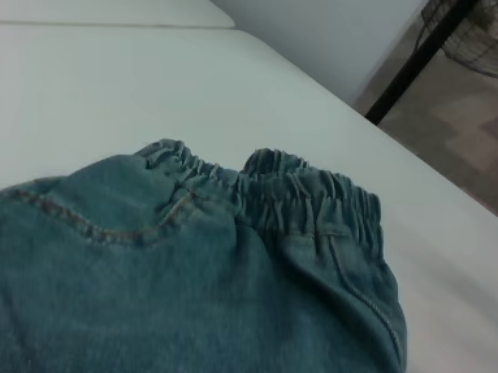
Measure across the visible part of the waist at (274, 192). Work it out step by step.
Actual span ≈ 12.4 cm
Opposite edges: (149, 167), (379, 213)
Span in pixels = √((379 - 149)² + (213 - 167)²) = 235 px
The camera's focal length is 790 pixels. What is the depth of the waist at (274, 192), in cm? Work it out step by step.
Depth = focal length × actual span / span in pixels = 790 × 12.4 / 235 = 41.7 cm
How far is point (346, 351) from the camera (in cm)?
33.4
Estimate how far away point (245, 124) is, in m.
0.653
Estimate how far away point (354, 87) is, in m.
0.898
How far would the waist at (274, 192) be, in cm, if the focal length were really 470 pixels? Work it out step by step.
Depth = focal length × actual span / span in pixels = 470 × 12.4 / 235 = 24.8 cm
